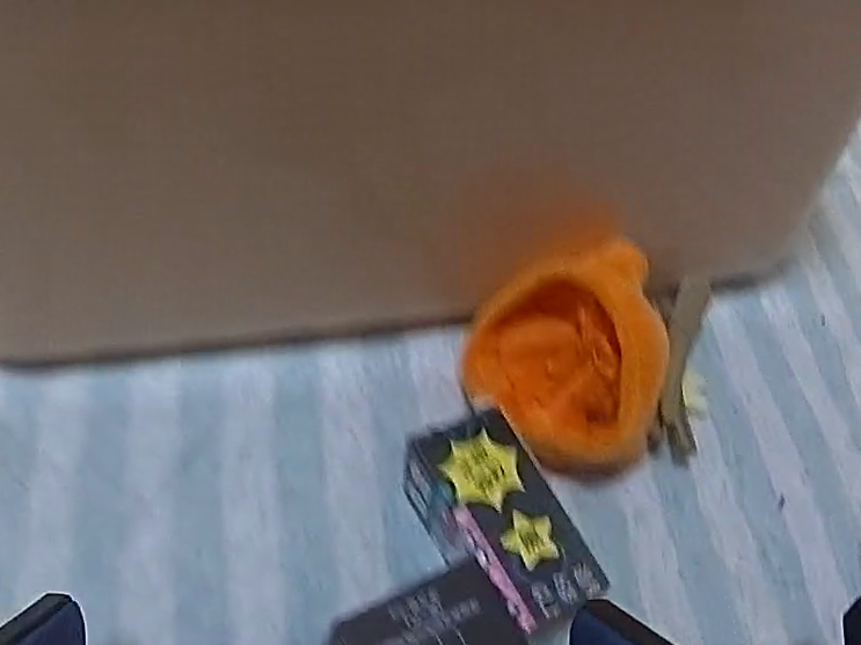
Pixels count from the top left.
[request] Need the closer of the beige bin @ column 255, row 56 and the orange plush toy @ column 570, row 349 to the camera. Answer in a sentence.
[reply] In this photo, of the beige bin @ column 255, row 56 and the orange plush toy @ column 570, row 349, the one closer to the camera is the beige bin.
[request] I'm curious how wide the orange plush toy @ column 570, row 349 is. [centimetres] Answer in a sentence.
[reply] The physical width of the orange plush toy @ column 570, row 349 comes out to 5.2 centimetres.
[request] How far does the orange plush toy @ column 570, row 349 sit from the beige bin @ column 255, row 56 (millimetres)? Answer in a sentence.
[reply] The Euclidean distance from the beige bin @ column 255, row 56 to the orange plush toy @ column 570, row 349 measures 111 millimetres.
